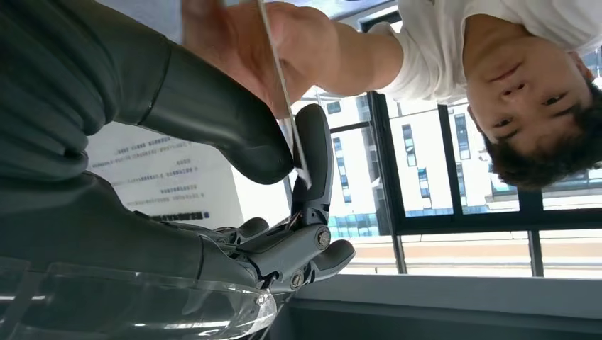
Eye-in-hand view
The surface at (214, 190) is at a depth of 3.36m.
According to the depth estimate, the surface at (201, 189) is 3.43m from the camera.
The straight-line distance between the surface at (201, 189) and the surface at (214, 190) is 0.17m.
